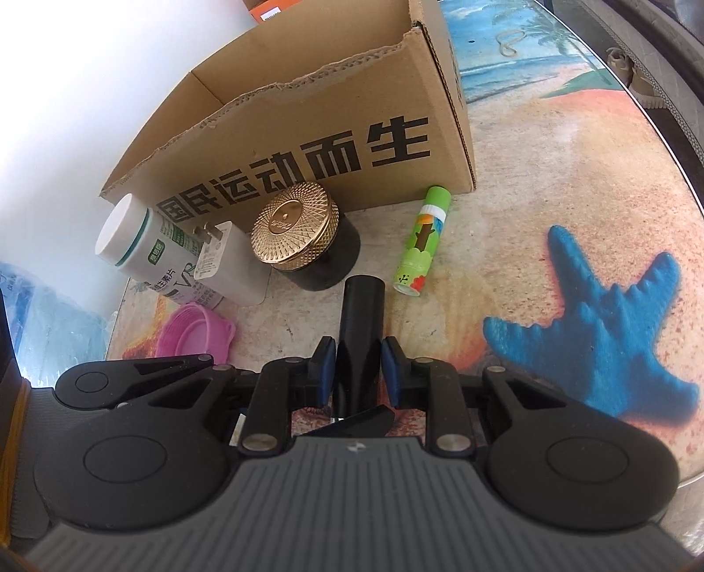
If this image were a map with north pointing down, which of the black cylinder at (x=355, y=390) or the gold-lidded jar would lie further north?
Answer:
The black cylinder
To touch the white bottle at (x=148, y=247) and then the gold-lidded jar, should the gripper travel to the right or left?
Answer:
Right
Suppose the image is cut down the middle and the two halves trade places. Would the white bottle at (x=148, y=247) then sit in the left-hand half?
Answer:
No
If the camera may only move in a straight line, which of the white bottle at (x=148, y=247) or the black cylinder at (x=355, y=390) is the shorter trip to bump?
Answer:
The black cylinder
